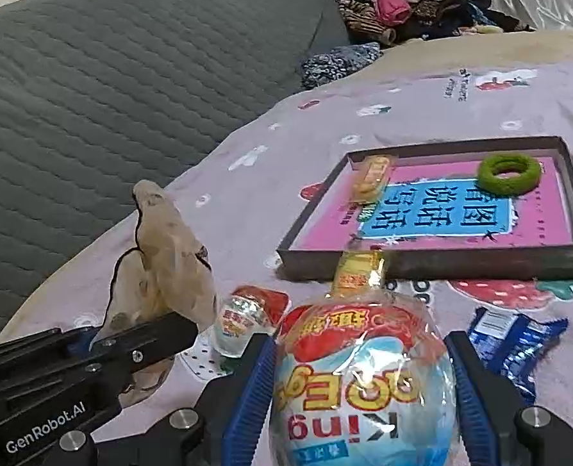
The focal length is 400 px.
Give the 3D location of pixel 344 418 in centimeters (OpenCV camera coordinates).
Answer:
(1.1, 4.0, 7.9)

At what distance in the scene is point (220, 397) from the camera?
84 mm

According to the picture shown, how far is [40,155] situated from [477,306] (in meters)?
0.77

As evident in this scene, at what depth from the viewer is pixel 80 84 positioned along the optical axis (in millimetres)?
731

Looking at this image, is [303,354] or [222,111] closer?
[303,354]

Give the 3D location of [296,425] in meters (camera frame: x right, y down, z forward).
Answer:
(0.001, 0.045, 0.084)

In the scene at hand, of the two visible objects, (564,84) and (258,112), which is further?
(258,112)

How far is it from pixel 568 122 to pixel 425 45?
1140 millimetres

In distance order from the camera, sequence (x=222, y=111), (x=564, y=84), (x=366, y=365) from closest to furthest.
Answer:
(x=366, y=365) → (x=564, y=84) → (x=222, y=111)

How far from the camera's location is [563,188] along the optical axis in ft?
1.16

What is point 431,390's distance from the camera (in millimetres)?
83

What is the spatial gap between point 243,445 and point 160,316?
10.9cm

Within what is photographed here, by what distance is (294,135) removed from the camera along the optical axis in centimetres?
78.3

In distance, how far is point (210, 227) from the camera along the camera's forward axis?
574mm

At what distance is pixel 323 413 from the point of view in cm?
8.1

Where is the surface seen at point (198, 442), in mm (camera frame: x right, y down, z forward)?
(-20, 43, 72)

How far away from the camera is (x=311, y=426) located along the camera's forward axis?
81mm

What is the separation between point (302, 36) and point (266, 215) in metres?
1.12

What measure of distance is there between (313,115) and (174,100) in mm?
363

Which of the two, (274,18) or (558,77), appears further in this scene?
(274,18)

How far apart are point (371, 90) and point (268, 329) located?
0.76 metres

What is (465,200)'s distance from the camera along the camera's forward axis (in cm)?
40.8

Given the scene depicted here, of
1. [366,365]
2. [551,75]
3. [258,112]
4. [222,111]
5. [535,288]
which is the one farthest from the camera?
[258,112]
